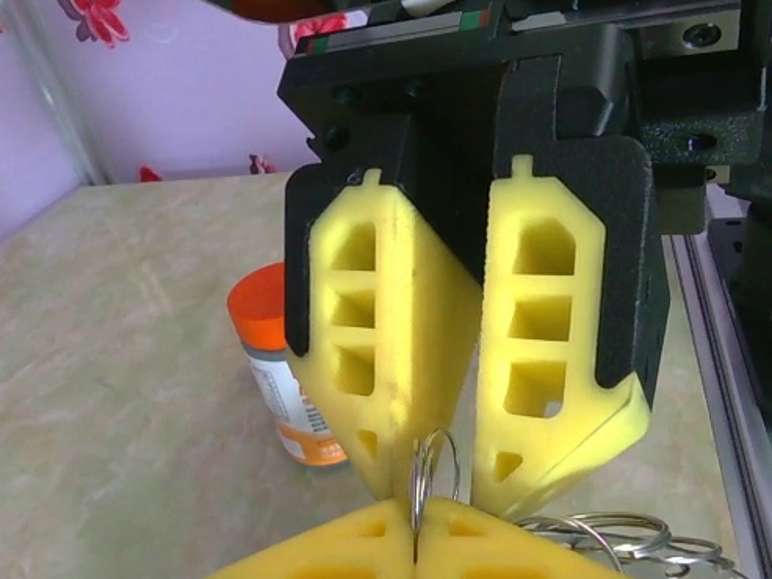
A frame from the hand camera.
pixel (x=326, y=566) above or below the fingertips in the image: below
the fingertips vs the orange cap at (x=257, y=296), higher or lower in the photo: lower
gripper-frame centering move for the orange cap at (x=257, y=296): 8 centimeters to the left, 7 centimeters down
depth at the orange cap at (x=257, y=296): 30 centimeters
